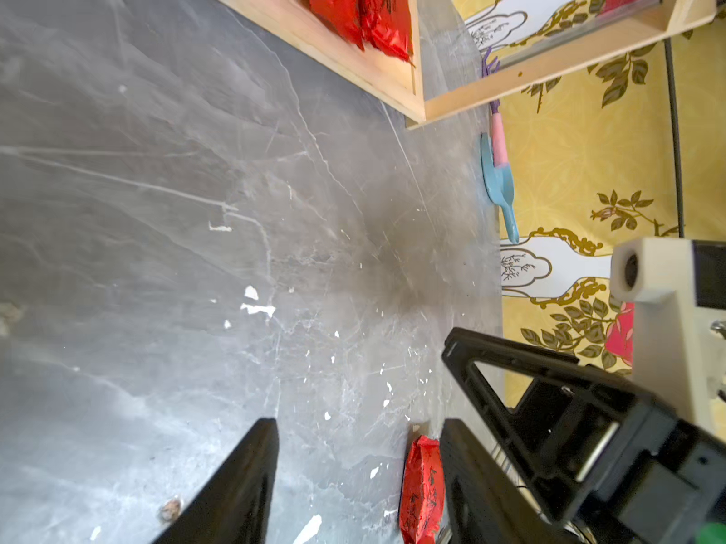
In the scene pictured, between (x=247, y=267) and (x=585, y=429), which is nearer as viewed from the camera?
(x=585, y=429)

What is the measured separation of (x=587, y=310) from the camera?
635mm

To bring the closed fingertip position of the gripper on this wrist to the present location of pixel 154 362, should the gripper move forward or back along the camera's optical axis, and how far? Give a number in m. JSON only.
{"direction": "forward", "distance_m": 0.043}

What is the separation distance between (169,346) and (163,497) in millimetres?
65

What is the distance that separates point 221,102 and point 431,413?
1.177 feet

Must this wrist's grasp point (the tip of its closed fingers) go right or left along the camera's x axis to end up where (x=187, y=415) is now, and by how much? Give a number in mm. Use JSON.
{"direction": "left", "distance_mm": 85}

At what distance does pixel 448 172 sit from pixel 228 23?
0.340 meters

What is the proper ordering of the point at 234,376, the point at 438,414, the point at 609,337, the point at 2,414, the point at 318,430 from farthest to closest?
the point at 609,337
the point at 438,414
the point at 318,430
the point at 234,376
the point at 2,414

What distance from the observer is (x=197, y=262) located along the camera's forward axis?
6.15 inches

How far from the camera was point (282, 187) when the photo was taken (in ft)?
0.660

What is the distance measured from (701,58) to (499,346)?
750 mm

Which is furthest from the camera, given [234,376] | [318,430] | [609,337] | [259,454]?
[609,337]

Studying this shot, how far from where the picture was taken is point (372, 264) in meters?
0.283

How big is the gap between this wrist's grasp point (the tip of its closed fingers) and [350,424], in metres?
0.168

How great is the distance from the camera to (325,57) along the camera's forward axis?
0.670 feet

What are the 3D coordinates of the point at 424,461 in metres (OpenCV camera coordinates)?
(0.060, 0.176, 0.309)

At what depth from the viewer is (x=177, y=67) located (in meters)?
0.150

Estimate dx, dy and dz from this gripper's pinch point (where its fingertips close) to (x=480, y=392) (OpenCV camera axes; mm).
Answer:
(62, 9, 60)

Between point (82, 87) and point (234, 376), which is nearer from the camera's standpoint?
point (82, 87)

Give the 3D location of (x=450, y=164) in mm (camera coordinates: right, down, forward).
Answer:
(129, -149, 450)

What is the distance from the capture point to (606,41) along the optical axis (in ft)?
0.761

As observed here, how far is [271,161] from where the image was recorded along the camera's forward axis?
194 mm

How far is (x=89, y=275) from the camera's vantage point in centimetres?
12.1

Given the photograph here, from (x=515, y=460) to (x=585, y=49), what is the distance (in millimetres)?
284

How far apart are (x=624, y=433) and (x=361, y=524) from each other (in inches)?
8.56

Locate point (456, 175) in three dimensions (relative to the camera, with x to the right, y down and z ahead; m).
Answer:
(0.143, -0.140, 0.470)

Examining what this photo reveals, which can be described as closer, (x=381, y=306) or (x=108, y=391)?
(x=108, y=391)
